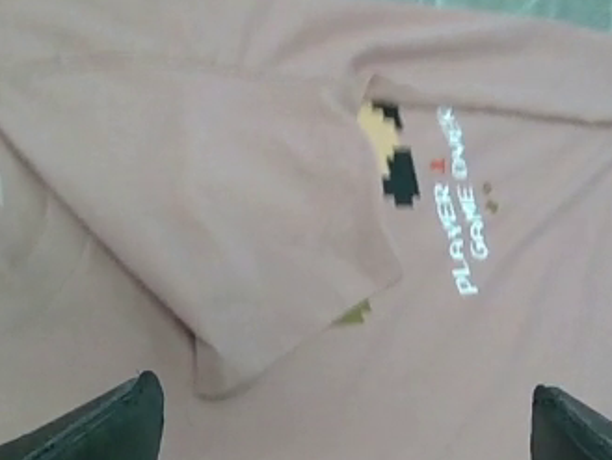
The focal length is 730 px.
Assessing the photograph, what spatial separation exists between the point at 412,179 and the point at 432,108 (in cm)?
6.4

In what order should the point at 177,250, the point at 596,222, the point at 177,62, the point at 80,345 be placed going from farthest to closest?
the point at 596,222 > the point at 177,62 > the point at 177,250 > the point at 80,345

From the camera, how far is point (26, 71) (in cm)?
39.7

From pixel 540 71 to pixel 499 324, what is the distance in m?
0.229

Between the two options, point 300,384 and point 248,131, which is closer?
point 300,384

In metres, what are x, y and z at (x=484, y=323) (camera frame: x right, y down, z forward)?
(0.118, 0.061, 0.471)

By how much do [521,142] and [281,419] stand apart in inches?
11.54

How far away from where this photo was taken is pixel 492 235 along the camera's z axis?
0.502 m

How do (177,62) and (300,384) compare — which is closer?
(300,384)

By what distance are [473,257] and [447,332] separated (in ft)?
0.199

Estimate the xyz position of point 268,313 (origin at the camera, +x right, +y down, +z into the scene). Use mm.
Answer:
(-20, 47, 406)

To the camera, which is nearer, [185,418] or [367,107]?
[185,418]

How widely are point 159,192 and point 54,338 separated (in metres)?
0.096

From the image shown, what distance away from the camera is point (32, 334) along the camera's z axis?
0.350 meters

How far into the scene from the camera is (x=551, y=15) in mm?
621

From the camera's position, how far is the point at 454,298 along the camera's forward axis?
1.532ft

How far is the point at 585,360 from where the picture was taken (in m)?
0.501

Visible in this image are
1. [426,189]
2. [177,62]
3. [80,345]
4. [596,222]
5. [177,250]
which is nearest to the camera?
[80,345]

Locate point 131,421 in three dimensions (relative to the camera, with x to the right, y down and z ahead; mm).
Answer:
(-31, 35, 132)

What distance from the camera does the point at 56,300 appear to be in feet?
1.182

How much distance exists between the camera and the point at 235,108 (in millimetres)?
446

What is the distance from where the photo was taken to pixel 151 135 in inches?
16.35

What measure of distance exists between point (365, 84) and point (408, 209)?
90 mm
